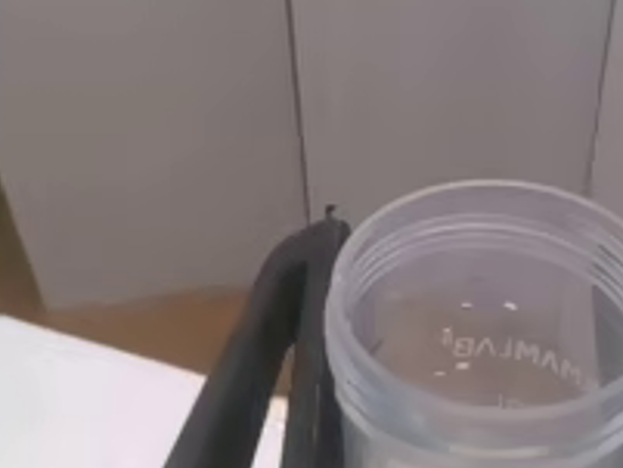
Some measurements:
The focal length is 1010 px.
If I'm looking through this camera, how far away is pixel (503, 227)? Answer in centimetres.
~11.6 centimetres.
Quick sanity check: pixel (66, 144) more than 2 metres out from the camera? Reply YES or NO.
NO.
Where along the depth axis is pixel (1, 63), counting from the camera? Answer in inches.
~49.9 inches.
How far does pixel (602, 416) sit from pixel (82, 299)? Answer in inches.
~58.4 inches.
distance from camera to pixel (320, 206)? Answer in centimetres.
~148.2 centimetres.
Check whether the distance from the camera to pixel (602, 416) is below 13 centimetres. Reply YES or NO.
YES.
